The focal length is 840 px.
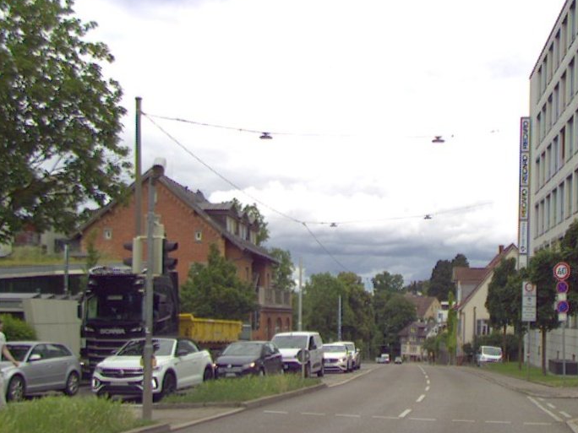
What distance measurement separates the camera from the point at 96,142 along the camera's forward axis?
2281 centimetres

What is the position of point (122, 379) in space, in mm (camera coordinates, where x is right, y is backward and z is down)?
(-3781, -18931, 3573)

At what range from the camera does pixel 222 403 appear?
16340mm

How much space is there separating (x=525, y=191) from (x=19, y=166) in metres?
53.3

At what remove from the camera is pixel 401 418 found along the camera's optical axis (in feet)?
48.2

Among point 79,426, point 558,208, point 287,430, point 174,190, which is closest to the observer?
point 79,426

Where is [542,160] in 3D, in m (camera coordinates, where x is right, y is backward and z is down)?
(18.94, -62.84, -3.93)

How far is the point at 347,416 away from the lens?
14.7 meters

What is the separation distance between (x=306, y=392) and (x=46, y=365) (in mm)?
6641

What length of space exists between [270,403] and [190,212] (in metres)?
43.1

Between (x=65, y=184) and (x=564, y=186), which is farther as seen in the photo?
(x=564, y=186)

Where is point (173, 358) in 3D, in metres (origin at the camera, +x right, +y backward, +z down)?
(-2.73, -19.79, 3.26)

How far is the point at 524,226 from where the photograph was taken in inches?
2671

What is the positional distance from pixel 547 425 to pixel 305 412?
444cm

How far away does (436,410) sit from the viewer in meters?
16.5

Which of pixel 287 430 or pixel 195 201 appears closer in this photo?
pixel 287 430

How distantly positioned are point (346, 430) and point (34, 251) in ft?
132

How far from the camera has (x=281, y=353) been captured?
3131 centimetres

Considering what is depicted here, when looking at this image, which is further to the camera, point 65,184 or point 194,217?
point 194,217

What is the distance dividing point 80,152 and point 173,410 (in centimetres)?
929

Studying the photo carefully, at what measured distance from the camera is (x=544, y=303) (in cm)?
4281

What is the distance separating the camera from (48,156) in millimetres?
24756

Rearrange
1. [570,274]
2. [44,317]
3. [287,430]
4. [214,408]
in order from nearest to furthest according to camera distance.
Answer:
[287,430]
[214,408]
[570,274]
[44,317]
